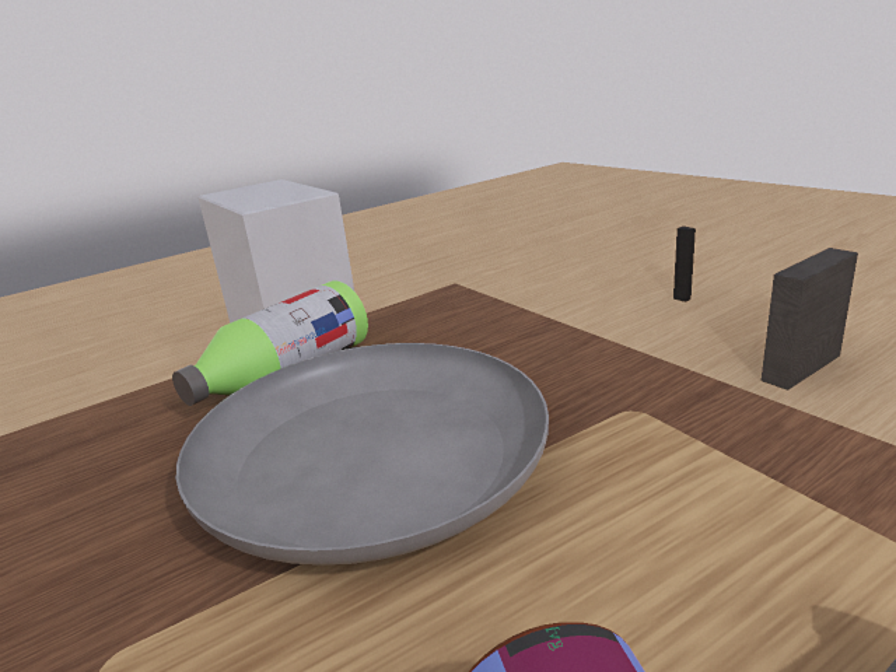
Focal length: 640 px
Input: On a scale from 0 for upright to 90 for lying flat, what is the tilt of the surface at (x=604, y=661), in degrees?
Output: about 65 deg
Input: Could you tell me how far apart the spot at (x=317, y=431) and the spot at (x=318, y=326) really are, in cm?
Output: about 11.2 cm
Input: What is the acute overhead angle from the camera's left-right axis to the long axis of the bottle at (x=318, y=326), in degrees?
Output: about 51 deg
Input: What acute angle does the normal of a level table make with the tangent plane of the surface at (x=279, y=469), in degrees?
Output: about 90 deg
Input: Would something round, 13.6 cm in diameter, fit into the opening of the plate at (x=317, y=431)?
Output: yes
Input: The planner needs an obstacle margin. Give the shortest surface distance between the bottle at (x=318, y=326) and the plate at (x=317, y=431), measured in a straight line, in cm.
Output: about 0.5 cm
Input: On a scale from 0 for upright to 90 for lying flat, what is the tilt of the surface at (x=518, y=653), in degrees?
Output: about 74 deg
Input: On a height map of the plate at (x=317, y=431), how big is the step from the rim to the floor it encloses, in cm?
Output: about 2.8 cm
